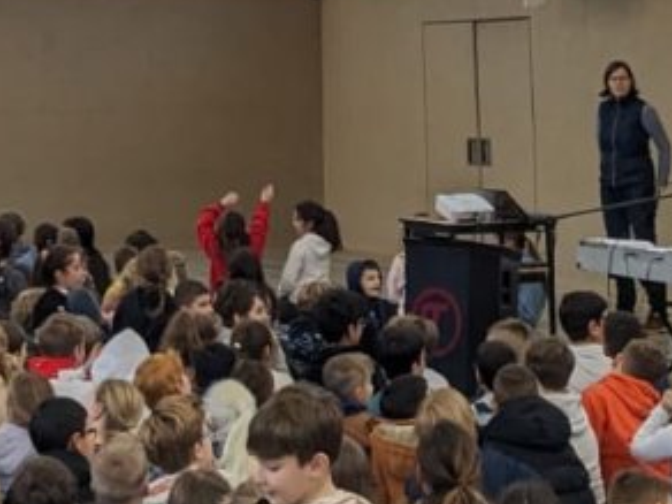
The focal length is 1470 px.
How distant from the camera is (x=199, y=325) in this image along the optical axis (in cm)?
517

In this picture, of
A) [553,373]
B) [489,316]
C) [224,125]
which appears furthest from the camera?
[224,125]

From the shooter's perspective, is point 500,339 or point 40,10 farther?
point 40,10

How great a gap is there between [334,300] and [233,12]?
279 inches

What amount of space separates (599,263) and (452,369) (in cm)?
104

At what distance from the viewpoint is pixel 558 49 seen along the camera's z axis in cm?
1053

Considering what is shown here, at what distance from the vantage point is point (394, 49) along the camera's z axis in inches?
463

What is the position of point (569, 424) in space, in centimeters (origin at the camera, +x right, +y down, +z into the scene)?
(64, 48, 415)

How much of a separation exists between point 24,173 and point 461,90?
3.56 meters

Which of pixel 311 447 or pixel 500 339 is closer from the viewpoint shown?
pixel 311 447

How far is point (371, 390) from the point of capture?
497 cm

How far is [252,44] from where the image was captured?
40.4 feet

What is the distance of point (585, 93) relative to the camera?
10.4 metres

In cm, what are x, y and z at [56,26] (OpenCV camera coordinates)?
(-228, -184, 1178)

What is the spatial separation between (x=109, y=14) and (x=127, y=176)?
133 centimetres

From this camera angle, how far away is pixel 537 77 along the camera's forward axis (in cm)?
1071

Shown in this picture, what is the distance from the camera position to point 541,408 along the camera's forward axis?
13.3ft

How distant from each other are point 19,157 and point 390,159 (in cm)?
300

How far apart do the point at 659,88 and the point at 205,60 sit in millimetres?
4007

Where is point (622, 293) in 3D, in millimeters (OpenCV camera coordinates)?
(1818, 259, 9537)

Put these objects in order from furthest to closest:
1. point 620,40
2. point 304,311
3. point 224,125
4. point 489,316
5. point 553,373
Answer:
point 224,125 > point 620,40 > point 489,316 > point 304,311 > point 553,373

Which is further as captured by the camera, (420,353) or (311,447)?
(420,353)

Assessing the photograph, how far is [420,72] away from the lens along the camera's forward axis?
1159 centimetres
